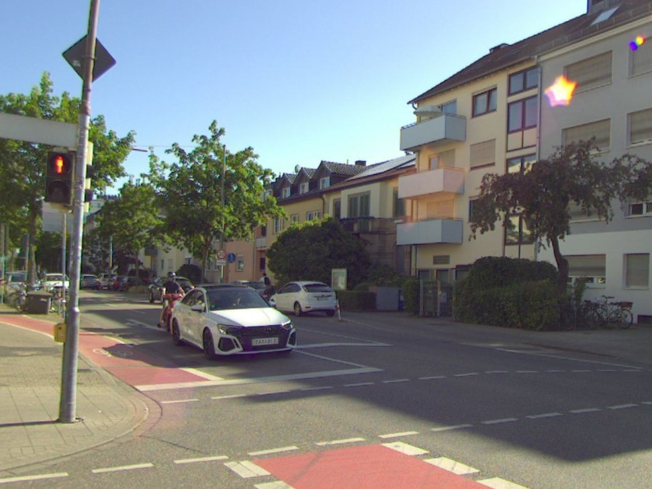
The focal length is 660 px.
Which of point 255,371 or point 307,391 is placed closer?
point 307,391

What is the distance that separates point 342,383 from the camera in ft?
31.3

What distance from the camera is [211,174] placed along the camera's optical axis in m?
40.2

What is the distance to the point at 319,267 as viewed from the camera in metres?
37.5

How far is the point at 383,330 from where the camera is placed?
19.2 m

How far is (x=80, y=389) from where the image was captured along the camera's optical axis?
912cm

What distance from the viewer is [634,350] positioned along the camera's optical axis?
633 inches

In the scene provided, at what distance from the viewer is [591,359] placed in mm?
13858

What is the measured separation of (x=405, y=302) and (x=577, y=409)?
20.3 m

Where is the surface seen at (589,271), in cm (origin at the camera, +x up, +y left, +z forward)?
(-113, -1160, 2909)

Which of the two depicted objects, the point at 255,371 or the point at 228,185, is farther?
the point at 228,185

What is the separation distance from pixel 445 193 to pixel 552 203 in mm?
17267

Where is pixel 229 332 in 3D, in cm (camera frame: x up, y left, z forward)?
(-167, 191, 1298)

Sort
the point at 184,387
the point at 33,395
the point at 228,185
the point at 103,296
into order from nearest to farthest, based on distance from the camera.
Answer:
the point at 33,395 → the point at 184,387 → the point at 103,296 → the point at 228,185

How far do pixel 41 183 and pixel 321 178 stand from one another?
151ft

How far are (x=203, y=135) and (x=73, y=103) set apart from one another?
35.2 metres

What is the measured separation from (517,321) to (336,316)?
22.4ft

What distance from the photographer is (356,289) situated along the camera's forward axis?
32401 millimetres

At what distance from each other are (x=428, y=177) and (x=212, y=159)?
43.8 feet

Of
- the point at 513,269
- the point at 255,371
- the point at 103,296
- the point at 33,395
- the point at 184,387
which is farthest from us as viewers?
the point at 103,296

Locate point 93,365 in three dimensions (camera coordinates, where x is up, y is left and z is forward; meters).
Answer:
(-1.96, 3.93, 11.08)

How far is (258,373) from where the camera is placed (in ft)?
35.3

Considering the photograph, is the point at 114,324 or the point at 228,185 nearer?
the point at 114,324
